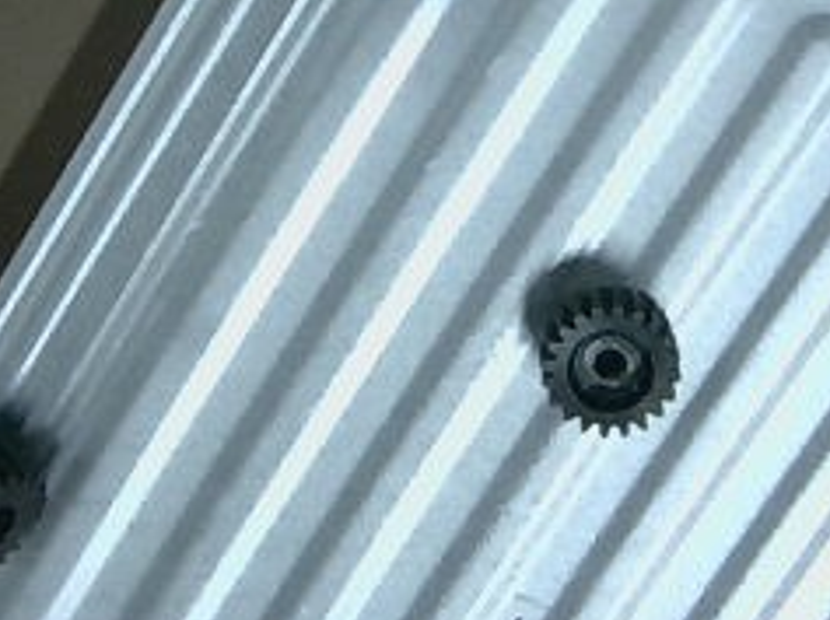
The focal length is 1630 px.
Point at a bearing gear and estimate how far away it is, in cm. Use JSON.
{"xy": [604, 345], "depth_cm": 25.0}
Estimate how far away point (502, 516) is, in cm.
26.4
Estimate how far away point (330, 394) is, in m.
0.260
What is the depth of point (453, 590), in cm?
26.6
